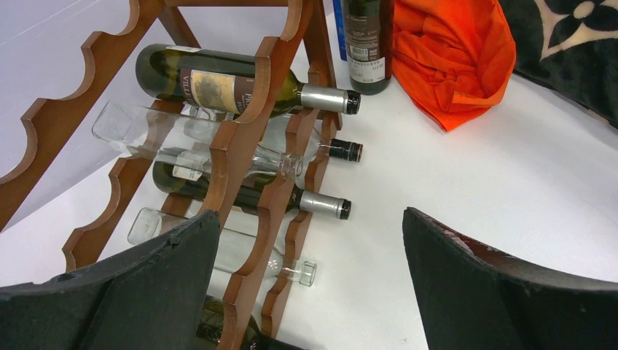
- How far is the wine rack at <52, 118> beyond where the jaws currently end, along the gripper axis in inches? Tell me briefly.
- Estimated 6.0 in.
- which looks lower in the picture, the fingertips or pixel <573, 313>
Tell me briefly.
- Pixel <573, 313> is lower in the picture.
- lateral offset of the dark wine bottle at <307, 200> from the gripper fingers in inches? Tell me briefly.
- 0.2 in to the left to line up with the dark wine bottle at <307, 200>.
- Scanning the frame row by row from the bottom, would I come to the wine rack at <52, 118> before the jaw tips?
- No.
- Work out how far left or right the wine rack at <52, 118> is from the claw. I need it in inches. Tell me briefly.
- 9.7 in to the left.
